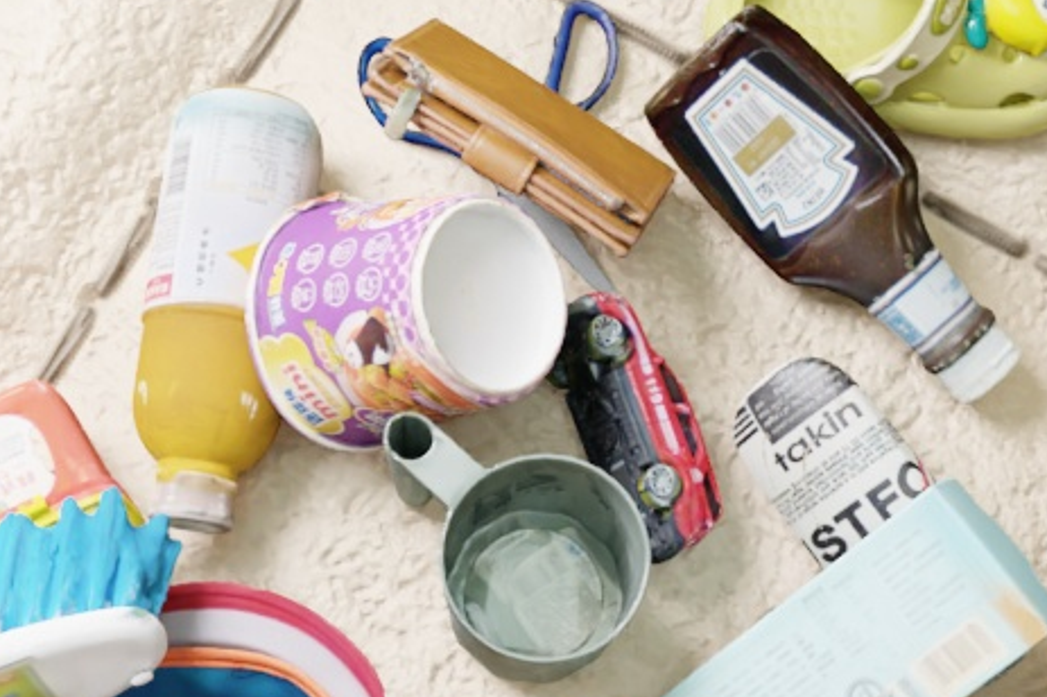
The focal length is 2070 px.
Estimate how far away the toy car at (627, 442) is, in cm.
90.2
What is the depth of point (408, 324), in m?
0.809
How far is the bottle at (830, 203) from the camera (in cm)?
91.2
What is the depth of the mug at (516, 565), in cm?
86.5
